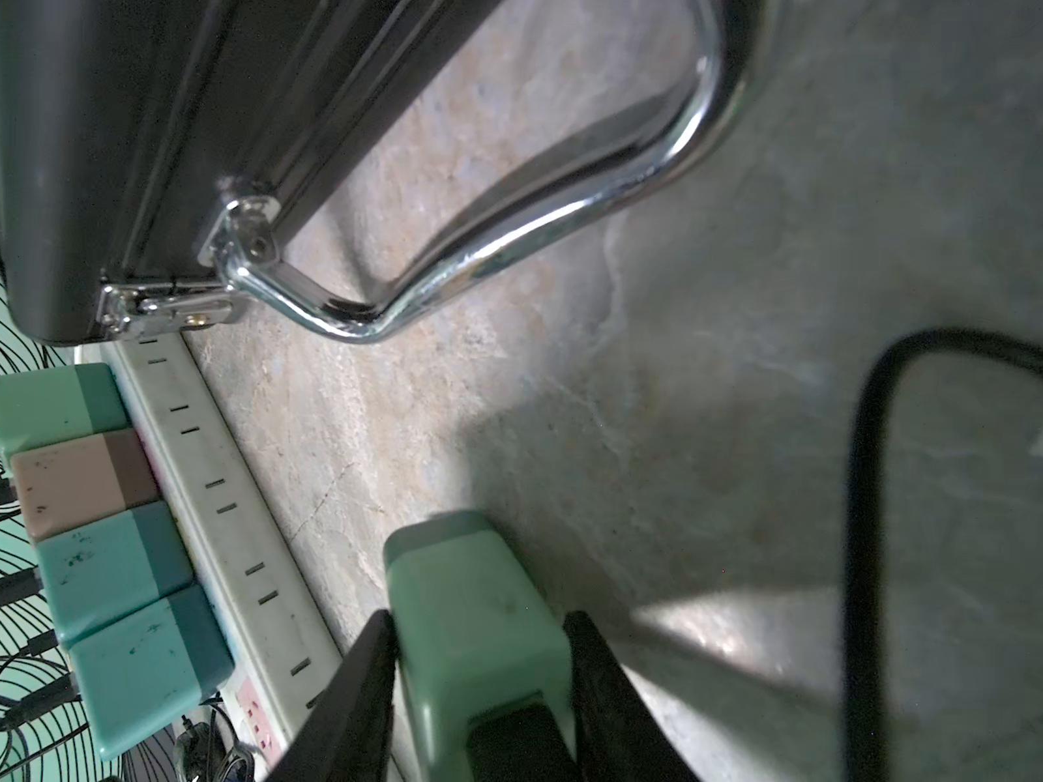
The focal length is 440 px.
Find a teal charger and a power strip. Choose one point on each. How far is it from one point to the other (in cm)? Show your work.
Teal charger: pixel (116, 563), depth ≈ 18.6 cm
Power strip: pixel (285, 653), depth ≈ 17.6 cm
Gap in the image plane ≈ 8.2 cm
Depth gap = 18.6 - 17.6 = 1.0 cm
Total distance = √(gap in the image plane² + depth gap²) = √(8.2² + 1.0²) = 8.3 cm
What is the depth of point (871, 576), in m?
0.064
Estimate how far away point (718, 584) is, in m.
0.078
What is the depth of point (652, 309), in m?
0.076
